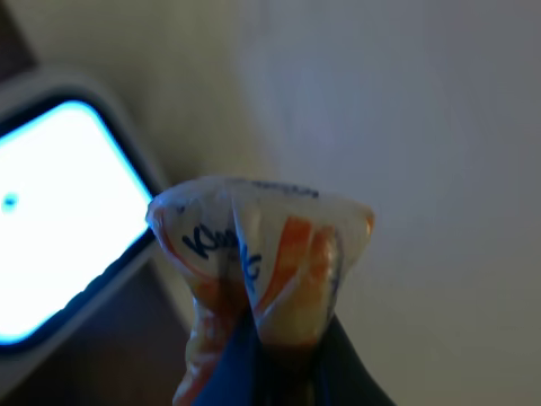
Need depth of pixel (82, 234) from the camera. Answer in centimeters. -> 14.6
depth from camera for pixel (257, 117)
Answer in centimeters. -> 19.3
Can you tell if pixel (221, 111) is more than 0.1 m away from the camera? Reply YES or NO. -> YES.
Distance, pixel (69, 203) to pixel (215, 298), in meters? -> 0.088
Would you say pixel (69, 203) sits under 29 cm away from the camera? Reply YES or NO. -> YES.
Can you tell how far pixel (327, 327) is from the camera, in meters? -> 0.074
